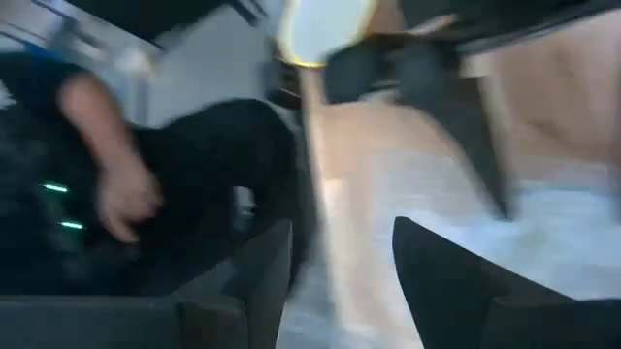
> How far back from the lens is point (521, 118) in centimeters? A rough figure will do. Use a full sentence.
The depth of point (521, 118) is 24 cm.
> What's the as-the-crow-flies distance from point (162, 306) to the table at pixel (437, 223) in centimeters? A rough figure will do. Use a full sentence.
The distance from point (162, 306) to the table at pixel (437, 223) is 27 cm.
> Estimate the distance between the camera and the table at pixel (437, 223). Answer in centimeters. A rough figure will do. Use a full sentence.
The estimated depth of the table at pixel (437, 223) from the camera is 27 cm.
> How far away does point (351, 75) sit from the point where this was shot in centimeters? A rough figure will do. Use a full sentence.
The camera sees point (351, 75) at a depth of 16 cm.
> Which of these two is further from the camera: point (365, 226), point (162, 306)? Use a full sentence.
In this photo, of point (365, 226) and point (162, 306), the more distant one is point (365, 226).
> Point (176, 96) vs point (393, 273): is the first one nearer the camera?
no
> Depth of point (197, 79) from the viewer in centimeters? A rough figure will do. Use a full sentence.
The image puts point (197, 79) at a depth of 151 cm.
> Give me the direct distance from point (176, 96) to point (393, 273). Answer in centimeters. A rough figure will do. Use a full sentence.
From point (176, 96) to point (393, 273) it is 160 cm.
